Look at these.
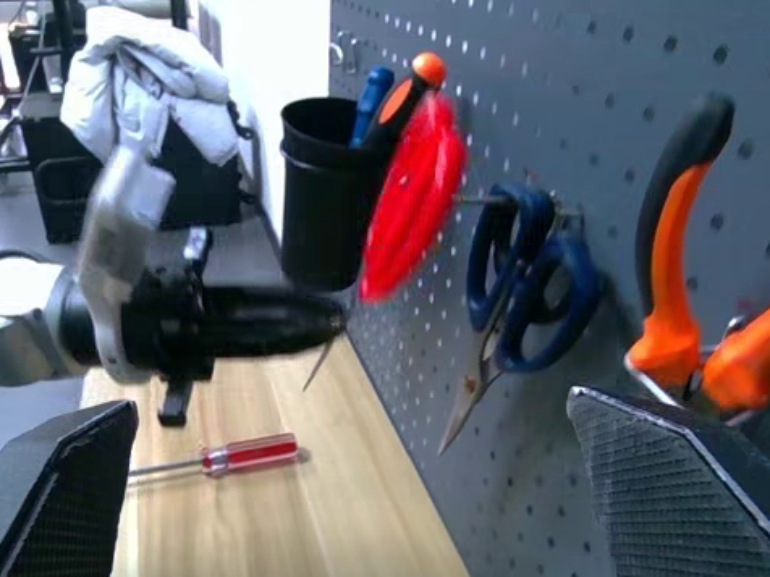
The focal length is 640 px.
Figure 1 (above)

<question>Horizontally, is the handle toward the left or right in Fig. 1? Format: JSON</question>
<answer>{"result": "right"}</answer>
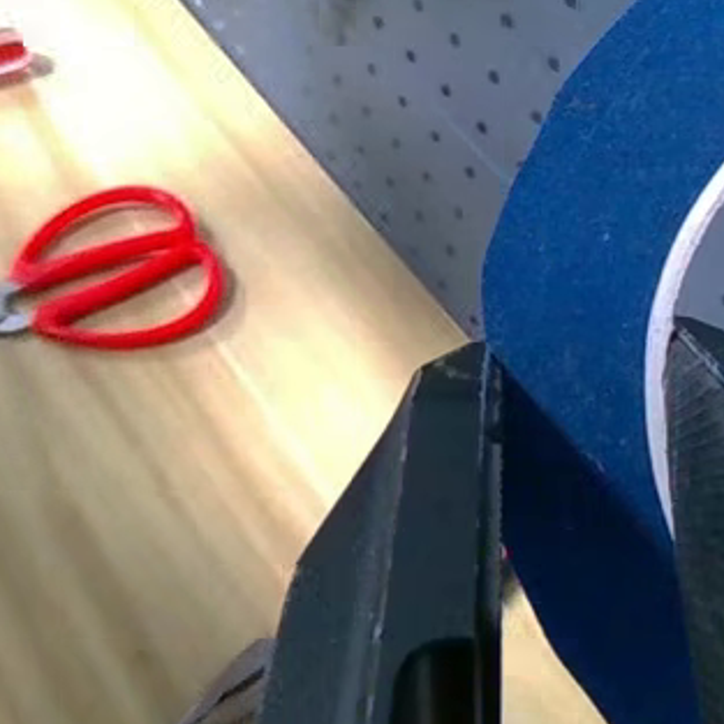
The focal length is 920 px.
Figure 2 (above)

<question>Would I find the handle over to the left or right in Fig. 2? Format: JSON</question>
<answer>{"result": "left"}</answer>
